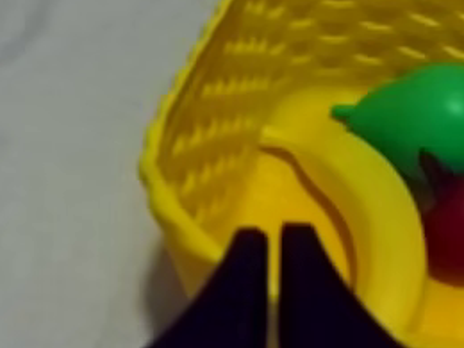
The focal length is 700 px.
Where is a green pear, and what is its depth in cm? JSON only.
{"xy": [434, 111], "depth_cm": 31.6}
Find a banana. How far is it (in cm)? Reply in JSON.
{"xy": [347, 168], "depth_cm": 32.0}
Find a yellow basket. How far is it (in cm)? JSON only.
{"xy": [363, 0], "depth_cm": 35.6}
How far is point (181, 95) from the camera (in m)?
0.225
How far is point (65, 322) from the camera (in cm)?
26.5
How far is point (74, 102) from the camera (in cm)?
35.4
